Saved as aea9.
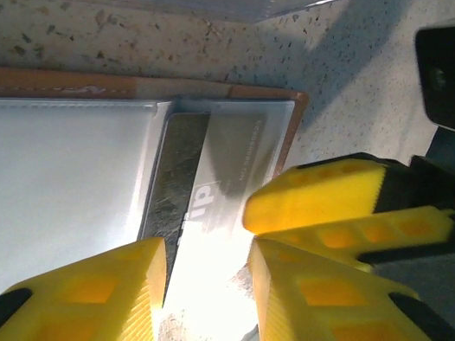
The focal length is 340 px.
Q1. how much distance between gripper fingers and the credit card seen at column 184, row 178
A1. 41 mm.

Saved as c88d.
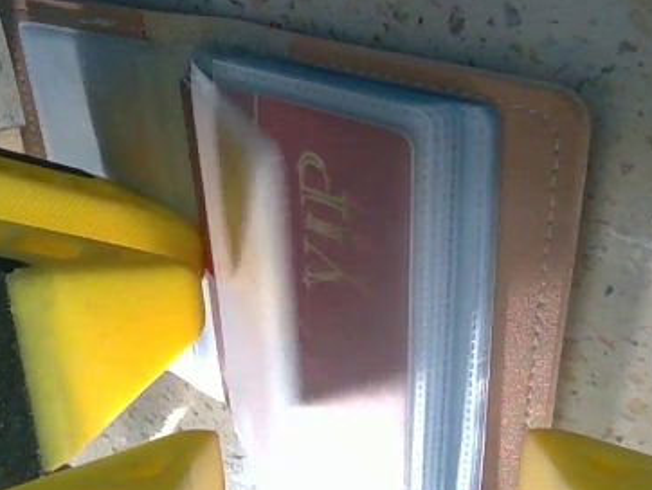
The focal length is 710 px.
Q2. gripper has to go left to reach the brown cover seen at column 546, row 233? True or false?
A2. False.

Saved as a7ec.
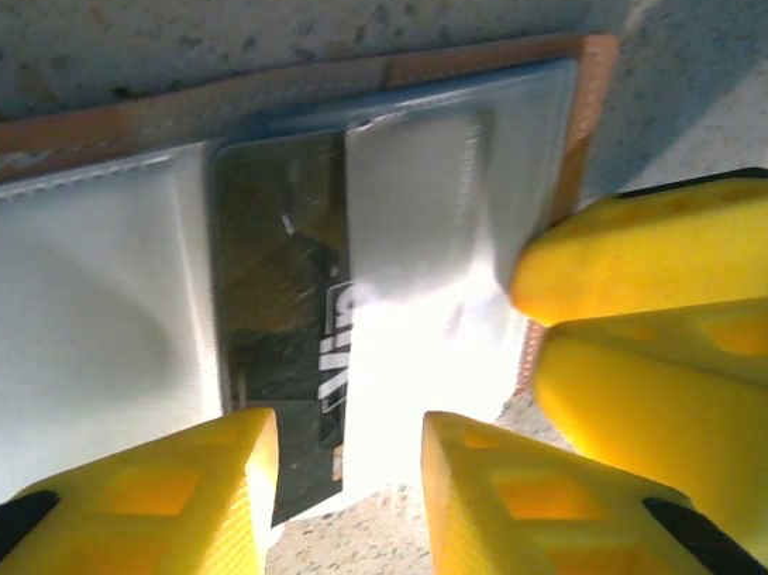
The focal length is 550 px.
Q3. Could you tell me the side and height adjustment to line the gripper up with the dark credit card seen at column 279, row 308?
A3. Left: 12 mm, then up: 20 mm.

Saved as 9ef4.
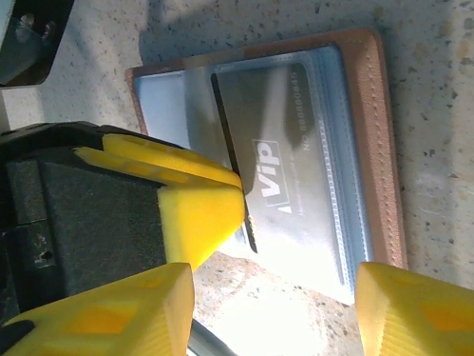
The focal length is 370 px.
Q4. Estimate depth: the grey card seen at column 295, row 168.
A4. 137 mm.

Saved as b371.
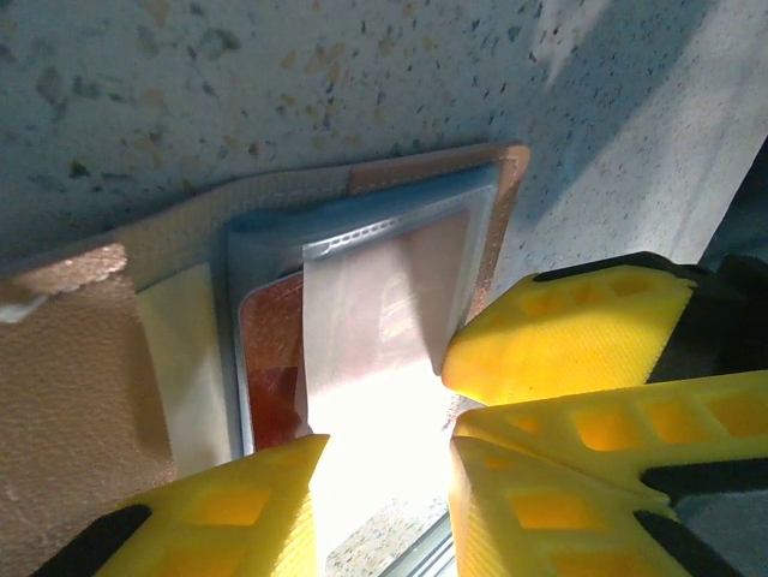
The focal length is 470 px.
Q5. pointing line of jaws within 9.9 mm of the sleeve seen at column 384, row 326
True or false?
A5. False.

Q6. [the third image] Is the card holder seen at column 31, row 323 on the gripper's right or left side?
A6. Left.

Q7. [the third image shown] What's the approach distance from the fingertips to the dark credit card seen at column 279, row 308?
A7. 9 mm.

